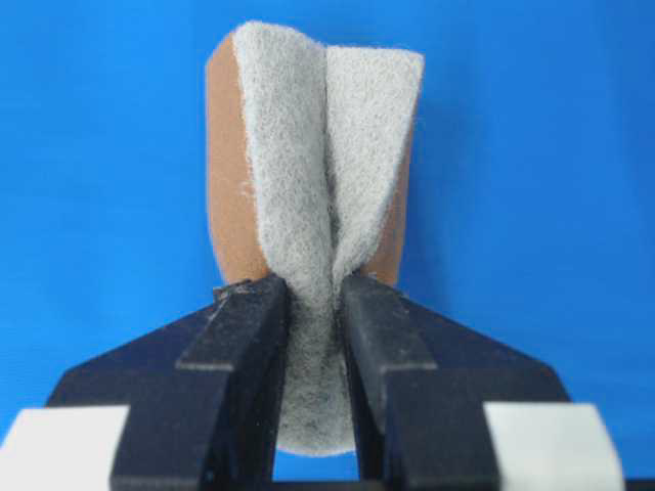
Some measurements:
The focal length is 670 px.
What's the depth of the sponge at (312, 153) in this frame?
The distance from the camera to the sponge at (312, 153) is 15.1 cm.
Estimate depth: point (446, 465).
The range from the camera to point (446, 465) is 6.4 cm.
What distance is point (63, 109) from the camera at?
Point (63, 109) is at a depth of 19.7 cm.
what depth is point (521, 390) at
The distance between the lens and point (521, 390) is 7.5 cm.
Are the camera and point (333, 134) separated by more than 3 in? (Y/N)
Y
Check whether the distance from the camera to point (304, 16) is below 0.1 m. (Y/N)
N
